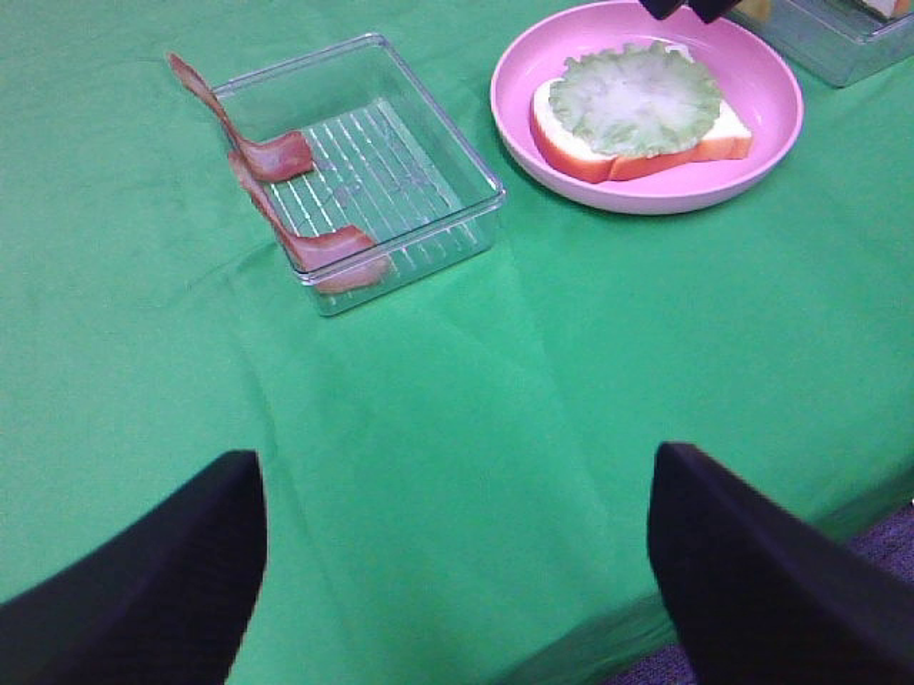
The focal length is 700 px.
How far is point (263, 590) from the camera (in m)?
0.339
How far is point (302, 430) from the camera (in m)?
0.386
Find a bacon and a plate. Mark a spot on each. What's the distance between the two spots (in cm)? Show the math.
Bacon: at (274, 160), depth ≈ 50.2 cm
Plate: at (757, 82), depth ≈ 51.0 cm
Difference across the image ≈ 35.0 cm
Depth difference = 51.0 − 50.2 = 0.8 cm
Straight-line distance = √(difference across the image² + depth difference²) = √(35.0² + 0.8²) = 35.0 cm
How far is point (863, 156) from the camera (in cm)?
48.7
